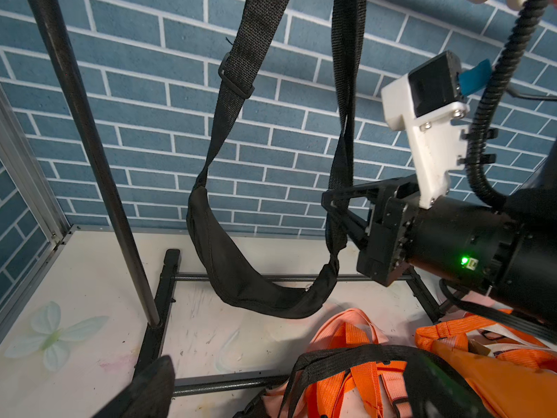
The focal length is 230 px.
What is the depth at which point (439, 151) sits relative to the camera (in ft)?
0.49

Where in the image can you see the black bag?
[237,278]

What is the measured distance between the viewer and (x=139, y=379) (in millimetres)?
78

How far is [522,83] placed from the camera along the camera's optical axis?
479mm

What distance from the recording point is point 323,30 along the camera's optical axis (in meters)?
0.39

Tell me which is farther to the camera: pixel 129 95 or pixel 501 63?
pixel 129 95

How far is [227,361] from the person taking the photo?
1.194 feet

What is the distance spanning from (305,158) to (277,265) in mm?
231

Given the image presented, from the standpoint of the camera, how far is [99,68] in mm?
392

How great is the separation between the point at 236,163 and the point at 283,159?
0.10 m

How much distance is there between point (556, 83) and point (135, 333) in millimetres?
934

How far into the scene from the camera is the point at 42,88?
0.37 meters

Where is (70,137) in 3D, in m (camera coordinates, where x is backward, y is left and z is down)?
(-0.407, 0.338, -0.109)

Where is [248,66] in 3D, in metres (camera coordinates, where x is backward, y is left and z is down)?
(-0.150, 0.018, -0.082)

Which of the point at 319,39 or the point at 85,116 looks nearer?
the point at 85,116

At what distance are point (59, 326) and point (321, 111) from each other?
0.55 m

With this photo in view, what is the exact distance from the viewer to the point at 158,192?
508 mm

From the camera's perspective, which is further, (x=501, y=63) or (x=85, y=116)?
(x=85, y=116)
